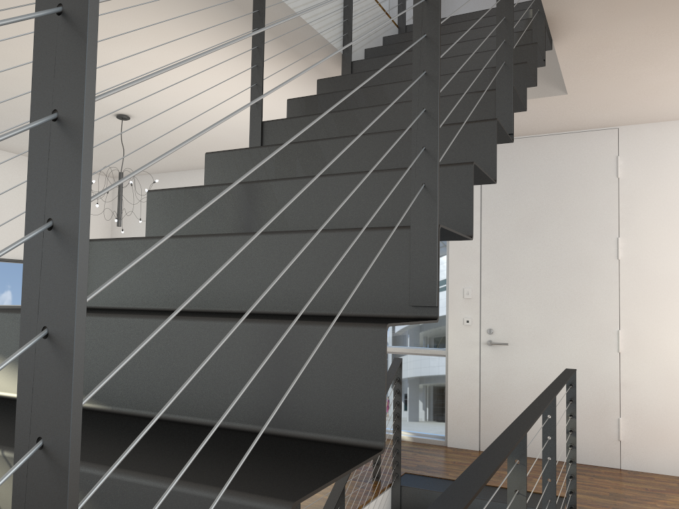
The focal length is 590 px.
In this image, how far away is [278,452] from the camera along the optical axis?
0.75 meters

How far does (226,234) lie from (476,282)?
3.20 m

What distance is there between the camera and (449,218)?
1.27m

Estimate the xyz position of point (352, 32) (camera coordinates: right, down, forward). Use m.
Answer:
(0.06, -1.17, 2.89)

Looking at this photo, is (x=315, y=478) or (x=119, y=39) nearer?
(x=315, y=478)

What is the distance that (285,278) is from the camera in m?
1.15

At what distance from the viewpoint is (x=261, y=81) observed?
2092mm

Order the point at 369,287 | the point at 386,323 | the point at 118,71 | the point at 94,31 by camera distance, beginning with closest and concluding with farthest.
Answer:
1. the point at 94,31
2. the point at 386,323
3. the point at 369,287
4. the point at 118,71

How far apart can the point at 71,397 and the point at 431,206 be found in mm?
768

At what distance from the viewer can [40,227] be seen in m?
0.35

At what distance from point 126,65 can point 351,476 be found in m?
2.57

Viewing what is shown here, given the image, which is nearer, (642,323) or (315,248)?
(315,248)

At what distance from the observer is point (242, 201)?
1508 millimetres

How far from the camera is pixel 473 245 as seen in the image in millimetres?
4205

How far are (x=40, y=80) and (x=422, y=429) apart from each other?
431 centimetres

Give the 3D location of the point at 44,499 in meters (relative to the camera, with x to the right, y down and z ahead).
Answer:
(-0.18, 0.14, 0.35)

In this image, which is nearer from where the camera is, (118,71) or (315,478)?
(315,478)

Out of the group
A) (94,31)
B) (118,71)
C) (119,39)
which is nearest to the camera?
(94,31)

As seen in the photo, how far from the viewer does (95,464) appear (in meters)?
0.69

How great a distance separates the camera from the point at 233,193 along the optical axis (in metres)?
1.52

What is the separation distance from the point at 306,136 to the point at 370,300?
1083 millimetres

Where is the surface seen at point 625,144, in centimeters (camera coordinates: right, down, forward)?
(185, -81, 381)

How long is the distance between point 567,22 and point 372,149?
1.37m
